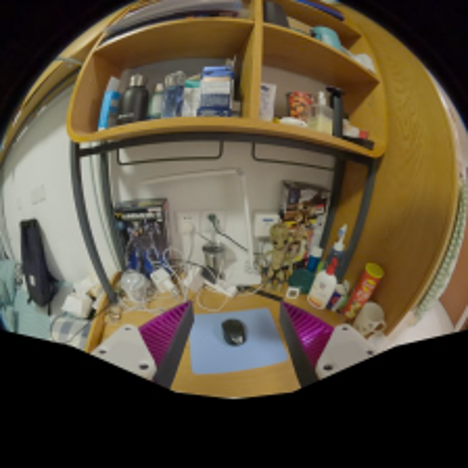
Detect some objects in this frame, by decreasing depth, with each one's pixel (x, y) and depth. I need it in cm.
1. white desk lamp: [237, 274], 71.4 cm
2. white bottle: [324, 283], 51.9 cm
3. blue mouse pad: [264, 345], 45.2 cm
4. black computer mouse: [235, 333], 45.0 cm
5. white mug: [370, 318], 44.2 cm
6. red snack cup: [372, 274], 41.6 cm
7. red snack cup: [299, 103], 39.0 cm
8. black water bottle: [337, 115], 32.3 cm
9. blue white box: [216, 82], 26.5 cm
10. black water bottle: [132, 105], 25.5 cm

